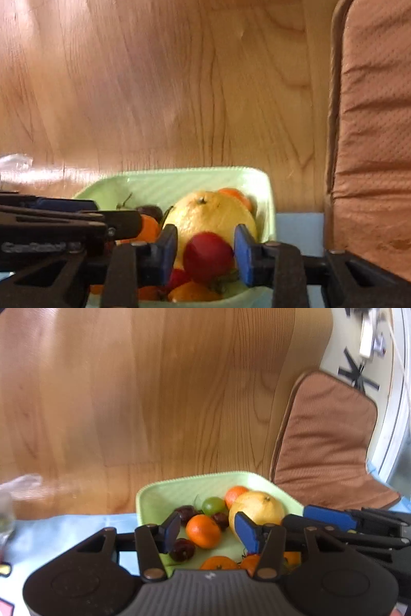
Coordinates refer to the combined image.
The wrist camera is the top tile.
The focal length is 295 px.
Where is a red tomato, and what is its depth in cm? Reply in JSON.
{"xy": [208, 258], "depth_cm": 14.6}
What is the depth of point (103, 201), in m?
0.28
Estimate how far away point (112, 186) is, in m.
0.29
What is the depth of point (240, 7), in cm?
24.4
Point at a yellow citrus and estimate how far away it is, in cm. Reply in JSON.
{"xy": [208, 214], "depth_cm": 18.4}
